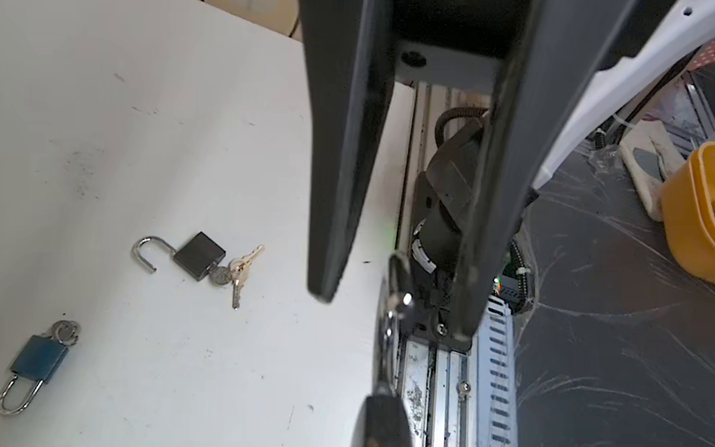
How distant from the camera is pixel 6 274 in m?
0.383

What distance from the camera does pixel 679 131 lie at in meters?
0.821

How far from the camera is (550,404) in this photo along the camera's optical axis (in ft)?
1.485

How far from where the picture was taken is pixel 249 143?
1.722 ft

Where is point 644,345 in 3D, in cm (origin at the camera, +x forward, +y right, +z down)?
(52.7, 31.5, 12.5)

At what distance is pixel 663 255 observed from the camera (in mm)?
622

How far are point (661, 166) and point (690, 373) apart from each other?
1.076 feet

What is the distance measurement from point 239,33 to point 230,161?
0.199 m

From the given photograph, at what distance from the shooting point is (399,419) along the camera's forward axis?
0.304 feet

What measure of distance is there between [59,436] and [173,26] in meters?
0.429

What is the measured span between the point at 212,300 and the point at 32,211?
159 millimetres

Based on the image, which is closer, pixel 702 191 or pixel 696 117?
pixel 702 191

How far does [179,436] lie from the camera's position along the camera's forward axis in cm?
35.6

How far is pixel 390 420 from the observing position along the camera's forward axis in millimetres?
92

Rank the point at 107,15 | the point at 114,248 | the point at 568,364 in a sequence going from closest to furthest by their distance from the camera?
1. the point at 114,248
2. the point at 568,364
3. the point at 107,15

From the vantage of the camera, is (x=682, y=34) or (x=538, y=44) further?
(x=682, y=34)

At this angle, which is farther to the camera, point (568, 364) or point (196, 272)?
point (568, 364)

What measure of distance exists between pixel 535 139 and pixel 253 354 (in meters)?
0.347

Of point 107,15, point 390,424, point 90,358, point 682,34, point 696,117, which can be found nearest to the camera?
point 390,424

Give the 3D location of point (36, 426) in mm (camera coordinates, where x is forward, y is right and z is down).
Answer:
(336, -208, 124)

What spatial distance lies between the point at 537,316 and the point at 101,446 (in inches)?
15.63

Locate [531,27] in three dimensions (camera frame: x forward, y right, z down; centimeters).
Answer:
(9.4, 3.4, -3.5)

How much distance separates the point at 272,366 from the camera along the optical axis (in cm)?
40.2
